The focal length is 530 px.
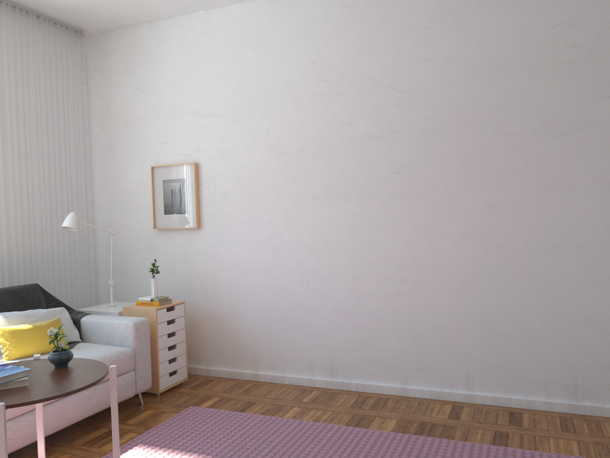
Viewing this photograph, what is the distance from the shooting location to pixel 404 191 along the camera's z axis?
11.8 ft

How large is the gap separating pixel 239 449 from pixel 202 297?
64.6 inches

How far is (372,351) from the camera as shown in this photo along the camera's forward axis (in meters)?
3.75

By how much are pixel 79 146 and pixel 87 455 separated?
260 cm

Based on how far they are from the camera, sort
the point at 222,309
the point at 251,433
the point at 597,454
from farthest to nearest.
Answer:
the point at 222,309, the point at 251,433, the point at 597,454

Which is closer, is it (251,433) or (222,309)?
(251,433)

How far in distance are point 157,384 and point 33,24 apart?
2889mm

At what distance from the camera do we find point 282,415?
132 inches

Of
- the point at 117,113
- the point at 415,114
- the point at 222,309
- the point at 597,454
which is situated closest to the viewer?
the point at 597,454

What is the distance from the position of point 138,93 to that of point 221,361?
2324 millimetres

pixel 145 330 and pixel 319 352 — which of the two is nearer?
pixel 145 330

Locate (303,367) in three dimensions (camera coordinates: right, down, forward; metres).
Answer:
(-0.01, 0.97, 3.97)

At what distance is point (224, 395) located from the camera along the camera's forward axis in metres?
3.79

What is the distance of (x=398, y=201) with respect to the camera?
3.63 meters

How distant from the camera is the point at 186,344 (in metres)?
4.08

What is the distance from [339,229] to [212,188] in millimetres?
1112

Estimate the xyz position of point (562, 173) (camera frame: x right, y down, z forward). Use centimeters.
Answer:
(157, -40, 323)

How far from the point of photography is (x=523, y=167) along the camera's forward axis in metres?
3.32

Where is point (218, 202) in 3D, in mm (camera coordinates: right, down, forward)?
(-682, -283, 4185)

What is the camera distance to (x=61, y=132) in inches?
169

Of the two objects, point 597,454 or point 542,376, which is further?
point 542,376

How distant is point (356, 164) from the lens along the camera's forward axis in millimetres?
3735

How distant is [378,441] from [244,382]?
1.46 m
